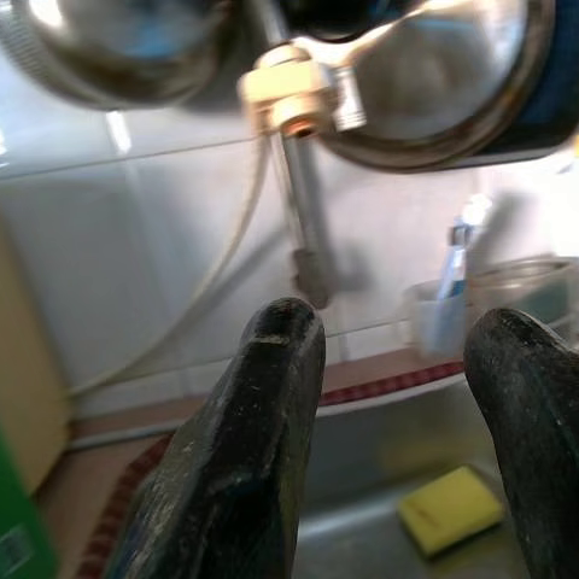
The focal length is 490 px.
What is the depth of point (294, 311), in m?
0.093
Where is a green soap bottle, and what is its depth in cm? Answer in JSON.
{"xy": [10, 543], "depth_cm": 31.0}
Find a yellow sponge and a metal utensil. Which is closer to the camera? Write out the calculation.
Yellow sponge: pixel (455, 507), depth ≈ 52.2 cm
Metal utensil: pixel (109, 54), depth ≈ 36.3 cm
Depths: 36.3 < 52.2
Answer: metal utensil
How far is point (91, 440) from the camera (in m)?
0.489
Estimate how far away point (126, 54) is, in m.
0.367
